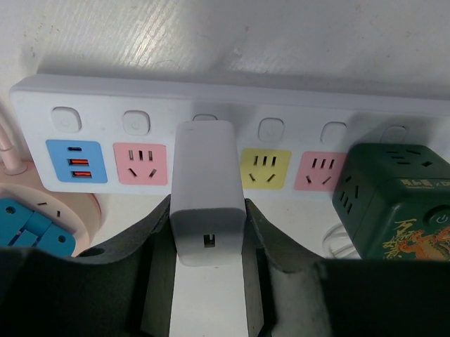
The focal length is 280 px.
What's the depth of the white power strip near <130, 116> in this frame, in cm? 16.2 centimeters
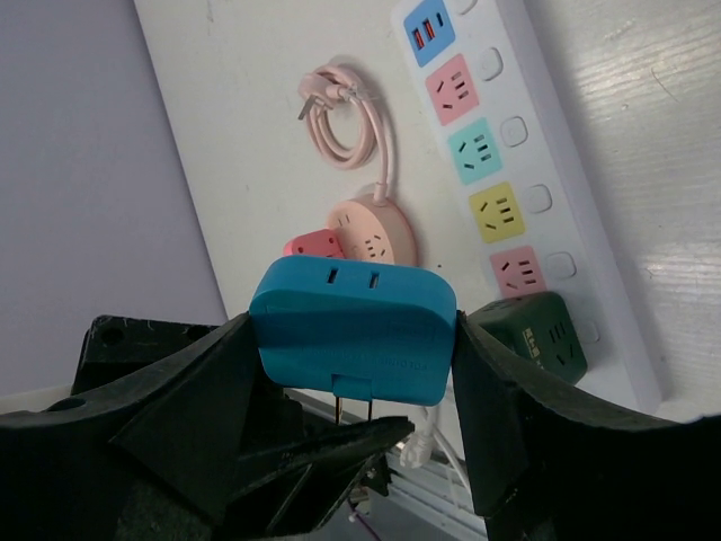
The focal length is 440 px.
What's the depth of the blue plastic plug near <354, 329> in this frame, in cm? 13.5 centimeters
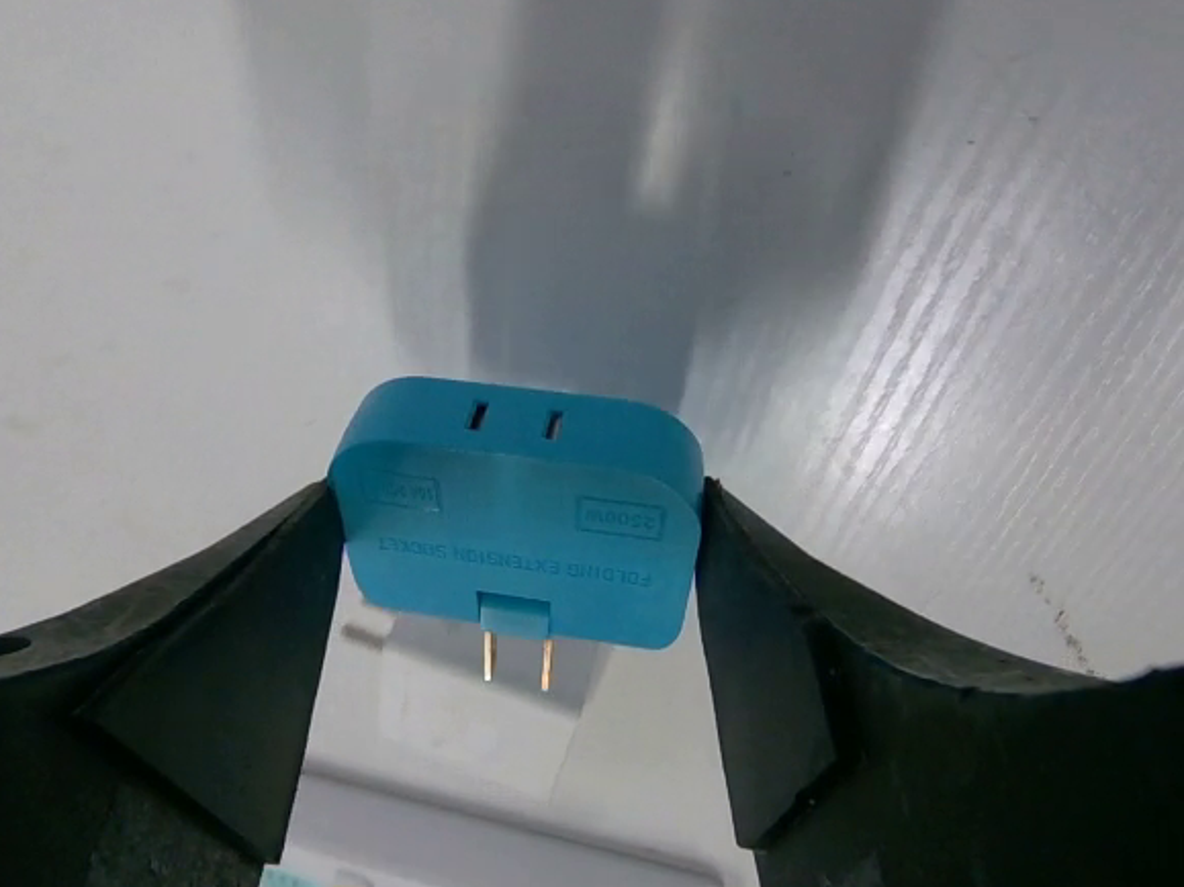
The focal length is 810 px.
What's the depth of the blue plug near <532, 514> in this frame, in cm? 13.1 centimeters
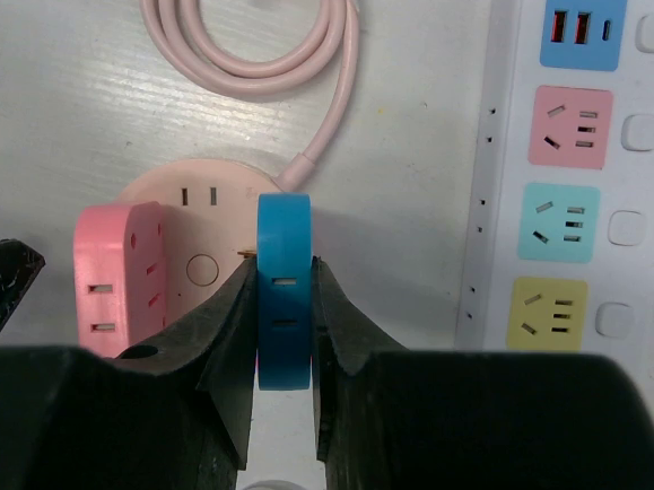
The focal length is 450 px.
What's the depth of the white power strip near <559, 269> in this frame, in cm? 19.6 centimeters
